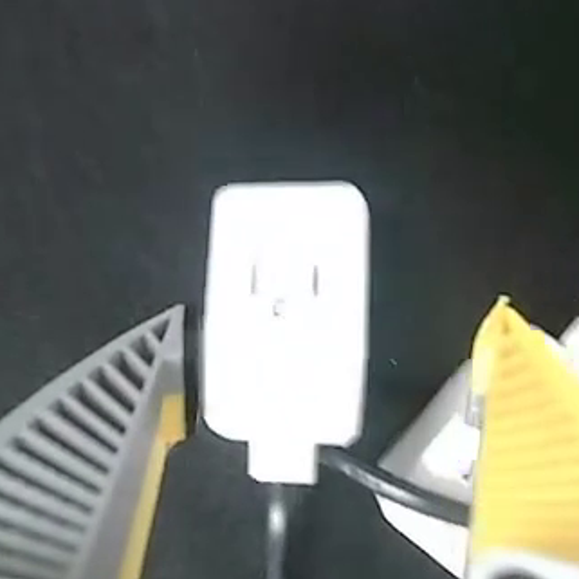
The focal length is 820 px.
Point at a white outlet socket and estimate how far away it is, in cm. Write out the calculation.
Location: (287, 312)
Edges: (280, 484), (288, 183)
Size in pixels = √((288 - 280)² + (484 - 183)²) = 301 px
Real size ≈ 4.5 cm
Distance from the camera = focal length × real size / size in pixels = 820 × 4.5 / 301 = 12.3 cm
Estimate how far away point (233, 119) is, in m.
0.175
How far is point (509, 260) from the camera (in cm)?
17.5
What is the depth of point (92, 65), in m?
0.176
